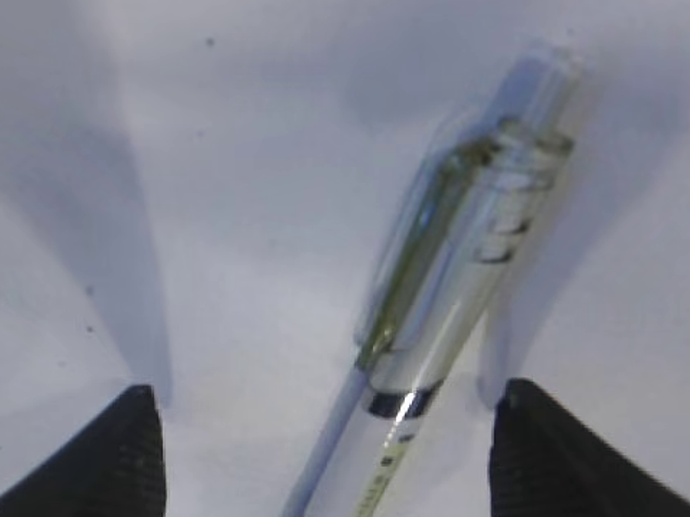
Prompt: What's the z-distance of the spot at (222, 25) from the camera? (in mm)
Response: Roughly 97 mm

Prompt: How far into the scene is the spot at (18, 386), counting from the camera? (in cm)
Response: Roughly 12.7 cm

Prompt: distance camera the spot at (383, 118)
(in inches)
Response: Roughly 4.1 in

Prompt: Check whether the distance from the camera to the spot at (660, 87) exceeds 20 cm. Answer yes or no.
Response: No

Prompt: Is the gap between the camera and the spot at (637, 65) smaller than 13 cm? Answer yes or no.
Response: Yes

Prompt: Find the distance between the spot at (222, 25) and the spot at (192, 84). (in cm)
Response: Roughly 1.0 cm

